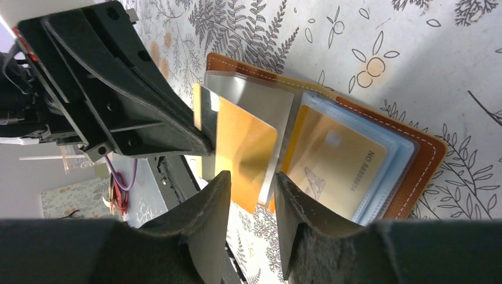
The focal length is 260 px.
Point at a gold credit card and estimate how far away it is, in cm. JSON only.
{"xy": [333, 160], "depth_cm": 14.1}
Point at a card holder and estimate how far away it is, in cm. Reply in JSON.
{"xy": [431, 147], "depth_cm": 10.9}
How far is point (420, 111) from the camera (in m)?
0.116
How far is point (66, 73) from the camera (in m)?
0.162
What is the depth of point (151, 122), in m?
0.169
